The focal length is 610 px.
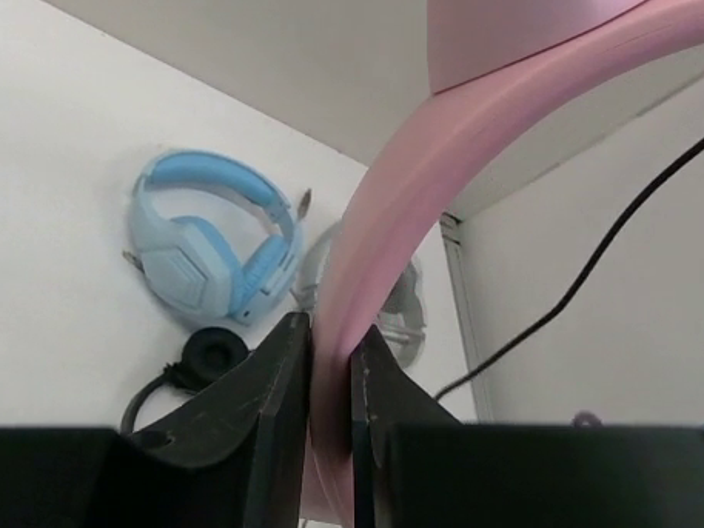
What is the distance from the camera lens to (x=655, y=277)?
2.781 ft

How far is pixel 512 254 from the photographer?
106.4cm

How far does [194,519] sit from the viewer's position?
0.168 ft

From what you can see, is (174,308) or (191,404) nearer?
(191,404)

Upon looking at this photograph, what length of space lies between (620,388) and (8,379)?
748 millimetres

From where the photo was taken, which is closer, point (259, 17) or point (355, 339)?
point (355, 339)

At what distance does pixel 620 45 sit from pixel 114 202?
24.87 inches

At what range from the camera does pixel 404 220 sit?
0.356 feet

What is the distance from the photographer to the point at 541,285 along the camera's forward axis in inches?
39.11

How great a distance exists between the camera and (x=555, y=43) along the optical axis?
0.10 metres

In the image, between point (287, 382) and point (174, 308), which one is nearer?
point (287, 382)

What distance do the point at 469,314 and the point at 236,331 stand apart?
0.50m

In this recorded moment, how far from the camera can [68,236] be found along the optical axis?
0.60 m

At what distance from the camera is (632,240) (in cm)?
89.3

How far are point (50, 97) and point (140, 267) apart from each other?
0.695 feet

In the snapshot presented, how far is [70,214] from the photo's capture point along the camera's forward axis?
0.61 m

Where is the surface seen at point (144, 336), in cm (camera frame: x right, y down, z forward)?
(-20.8, 7.2, 60.6)

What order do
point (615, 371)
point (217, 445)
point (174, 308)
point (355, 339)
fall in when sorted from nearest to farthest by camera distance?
point (217, 445) → point (355, 339) → point (174, 308) → point (615, 371)

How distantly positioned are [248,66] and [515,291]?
56.5cm

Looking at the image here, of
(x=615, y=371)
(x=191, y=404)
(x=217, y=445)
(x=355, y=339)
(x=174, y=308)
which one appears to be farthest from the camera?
(x=615, y=371)

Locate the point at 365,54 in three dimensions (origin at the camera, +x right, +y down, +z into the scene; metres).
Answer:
(0.019, -0.283, 0.817)

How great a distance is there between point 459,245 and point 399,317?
34.9 centimetres

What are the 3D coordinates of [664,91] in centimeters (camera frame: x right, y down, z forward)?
(48.5, -26.8, 93.0)
